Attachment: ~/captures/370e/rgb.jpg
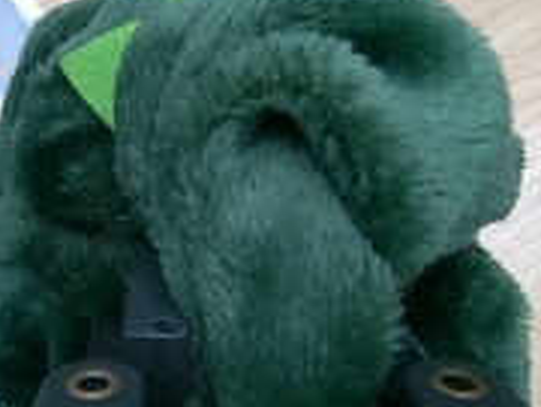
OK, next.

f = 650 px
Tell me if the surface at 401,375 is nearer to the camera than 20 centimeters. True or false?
True.
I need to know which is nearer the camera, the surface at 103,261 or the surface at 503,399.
The surface at 503,399.
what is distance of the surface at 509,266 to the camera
Around 32.2 centimeters.
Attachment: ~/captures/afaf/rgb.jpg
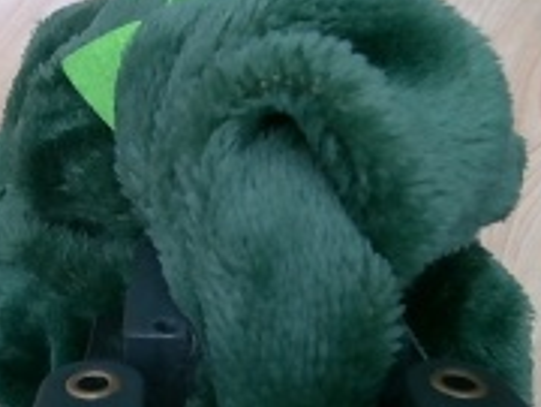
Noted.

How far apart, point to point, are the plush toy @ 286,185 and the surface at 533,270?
Around 27.0 centimeters.
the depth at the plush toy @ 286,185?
Around 6.8 centimeters.
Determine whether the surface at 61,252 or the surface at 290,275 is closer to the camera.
The surface at 290,275.
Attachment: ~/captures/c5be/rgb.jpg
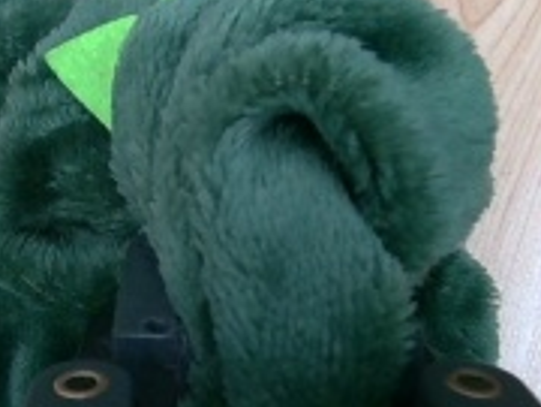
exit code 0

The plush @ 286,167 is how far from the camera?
Around 7.1 centimeters.
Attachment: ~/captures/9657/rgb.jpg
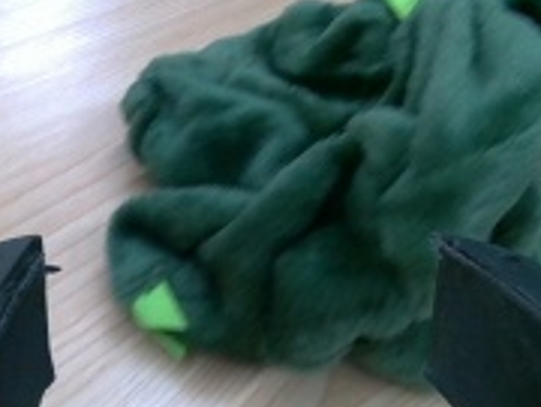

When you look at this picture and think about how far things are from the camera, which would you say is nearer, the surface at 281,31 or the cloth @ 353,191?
The cloth @ 353,191.
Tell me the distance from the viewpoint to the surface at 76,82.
Around 28.2 centimeters.
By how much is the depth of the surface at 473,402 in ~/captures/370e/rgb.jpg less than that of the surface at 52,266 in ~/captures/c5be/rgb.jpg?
3.2 centimeters.
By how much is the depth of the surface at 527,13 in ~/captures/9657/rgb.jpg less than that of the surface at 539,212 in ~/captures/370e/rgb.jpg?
14.0 centimeters.
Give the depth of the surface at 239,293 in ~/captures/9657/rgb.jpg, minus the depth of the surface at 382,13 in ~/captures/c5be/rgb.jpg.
11.5 centimeters.
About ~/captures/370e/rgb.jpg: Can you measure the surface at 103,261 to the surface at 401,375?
Around 5.3 centimeters.
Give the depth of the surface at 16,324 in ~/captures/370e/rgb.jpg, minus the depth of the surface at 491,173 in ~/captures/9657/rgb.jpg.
-5.2 centimeters.
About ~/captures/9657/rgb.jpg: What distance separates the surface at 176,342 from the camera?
Around 20.4 centimeters.
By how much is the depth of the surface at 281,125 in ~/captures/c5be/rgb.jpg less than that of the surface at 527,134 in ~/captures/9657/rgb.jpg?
9.5 centimeters.
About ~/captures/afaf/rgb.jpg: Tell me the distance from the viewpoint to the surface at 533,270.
Around 31.1 centimeters.
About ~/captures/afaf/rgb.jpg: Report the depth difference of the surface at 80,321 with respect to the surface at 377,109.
Around 4.2 centimeters.
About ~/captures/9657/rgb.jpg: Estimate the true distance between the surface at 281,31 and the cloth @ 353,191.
Around 9.3 centimeters.
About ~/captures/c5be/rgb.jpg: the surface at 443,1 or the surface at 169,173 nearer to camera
The surface at 169,173.
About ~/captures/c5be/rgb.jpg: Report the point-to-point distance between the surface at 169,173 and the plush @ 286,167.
Around 1.4 centimeters.
